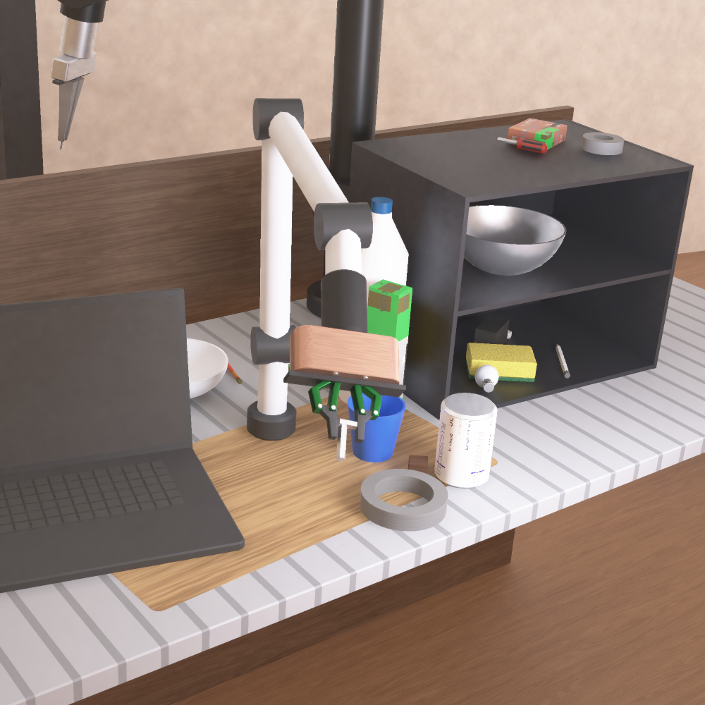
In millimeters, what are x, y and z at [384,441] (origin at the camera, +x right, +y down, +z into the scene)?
(44, 121, 1645)

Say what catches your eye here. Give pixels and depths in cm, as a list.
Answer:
- cup (378,429): 163.0 cm
- laptop (100,441): 159.3 cm

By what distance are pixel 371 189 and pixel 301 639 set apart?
1.205 m

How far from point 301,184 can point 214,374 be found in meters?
0.475

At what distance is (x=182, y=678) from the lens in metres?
2.470

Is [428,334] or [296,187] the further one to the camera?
[296,187]

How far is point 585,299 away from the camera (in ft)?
6.908

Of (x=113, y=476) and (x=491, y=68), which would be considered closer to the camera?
(x=113, y=476)

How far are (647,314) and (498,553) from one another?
1135 mm

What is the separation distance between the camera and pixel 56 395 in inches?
61.30

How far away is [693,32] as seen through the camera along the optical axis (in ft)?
15.539

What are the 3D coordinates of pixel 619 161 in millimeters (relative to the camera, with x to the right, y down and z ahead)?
(409, -293, 1852)

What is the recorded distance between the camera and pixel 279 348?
5.400 ft

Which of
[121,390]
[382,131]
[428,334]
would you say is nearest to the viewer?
[121,390]

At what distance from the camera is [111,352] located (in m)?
1.573

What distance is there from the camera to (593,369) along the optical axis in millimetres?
1961

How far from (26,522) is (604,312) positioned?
106.4 centimetres

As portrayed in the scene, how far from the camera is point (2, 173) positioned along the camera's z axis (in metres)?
2.664
